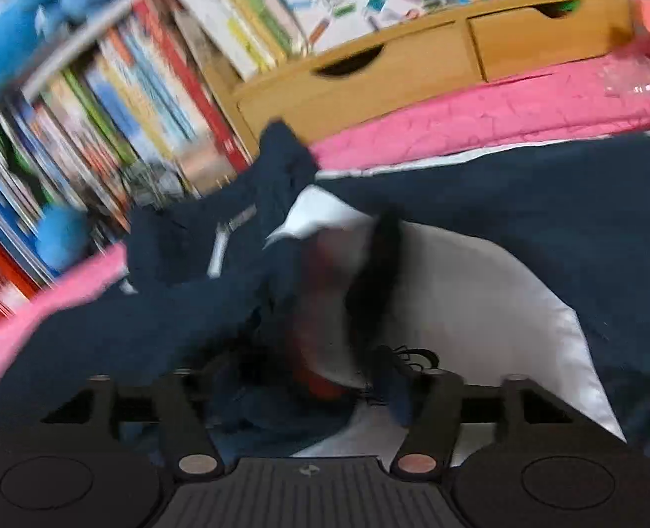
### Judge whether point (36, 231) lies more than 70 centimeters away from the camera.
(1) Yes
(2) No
2

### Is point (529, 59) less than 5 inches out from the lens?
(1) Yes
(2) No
2

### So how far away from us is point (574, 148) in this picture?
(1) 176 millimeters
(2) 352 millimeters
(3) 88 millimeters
1

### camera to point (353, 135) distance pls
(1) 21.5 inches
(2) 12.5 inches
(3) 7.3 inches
2

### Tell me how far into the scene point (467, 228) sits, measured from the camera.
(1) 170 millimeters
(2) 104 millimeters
1

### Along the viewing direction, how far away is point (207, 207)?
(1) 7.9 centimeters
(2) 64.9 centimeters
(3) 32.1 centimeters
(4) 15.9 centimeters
3

